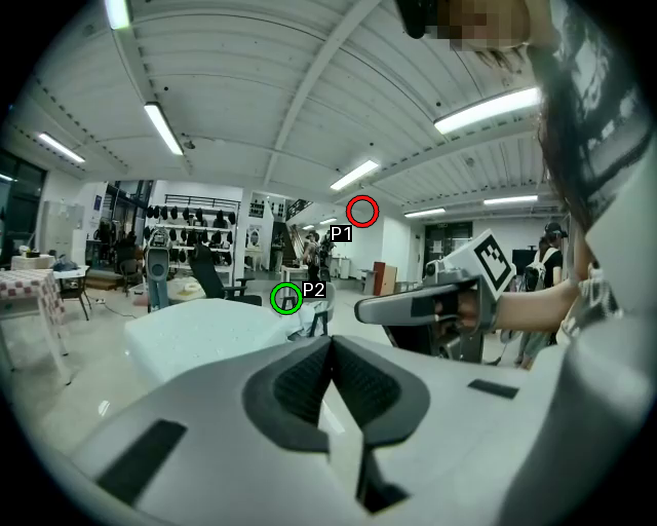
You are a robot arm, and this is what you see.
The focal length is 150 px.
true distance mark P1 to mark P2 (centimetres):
440
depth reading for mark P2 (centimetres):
144
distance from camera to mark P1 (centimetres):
502
